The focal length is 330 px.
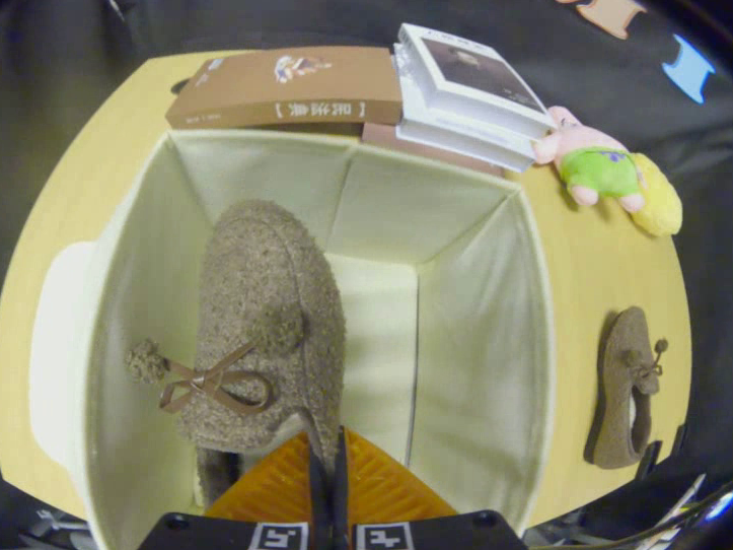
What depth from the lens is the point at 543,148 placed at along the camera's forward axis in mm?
433

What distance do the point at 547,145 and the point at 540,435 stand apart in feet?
1.618

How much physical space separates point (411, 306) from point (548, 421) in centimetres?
17.7

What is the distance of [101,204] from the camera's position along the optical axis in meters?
0.277

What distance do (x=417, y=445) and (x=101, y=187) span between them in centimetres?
45.4

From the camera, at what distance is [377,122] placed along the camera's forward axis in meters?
0.343

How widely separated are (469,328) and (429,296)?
0.070 m

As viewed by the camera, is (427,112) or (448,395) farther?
(427,112)

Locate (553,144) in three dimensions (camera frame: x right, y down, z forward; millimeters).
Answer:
(300, -244, 431)

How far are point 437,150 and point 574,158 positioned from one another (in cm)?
24.2

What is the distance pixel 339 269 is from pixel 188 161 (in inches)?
6.47

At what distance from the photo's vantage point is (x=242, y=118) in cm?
32.1

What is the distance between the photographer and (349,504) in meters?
0.076

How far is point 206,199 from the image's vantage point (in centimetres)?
19.3

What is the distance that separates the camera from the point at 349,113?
0.331 m

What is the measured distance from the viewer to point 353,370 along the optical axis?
261mm

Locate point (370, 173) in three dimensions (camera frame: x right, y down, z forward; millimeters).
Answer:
(3, -63, 171)

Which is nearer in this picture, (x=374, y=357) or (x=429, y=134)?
(x=374, y=357)

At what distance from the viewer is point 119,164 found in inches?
11.92

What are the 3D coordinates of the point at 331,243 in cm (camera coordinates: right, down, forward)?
(-2.8, -3.0, 26.8)

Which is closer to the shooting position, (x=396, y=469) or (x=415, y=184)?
(x=396, y=469)

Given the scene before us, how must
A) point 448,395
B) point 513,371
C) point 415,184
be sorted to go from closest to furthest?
1. point 513,371
2. point 415,184
3. point 448,395

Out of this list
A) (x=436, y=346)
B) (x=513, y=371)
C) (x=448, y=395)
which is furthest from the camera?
(x=436, y=346)
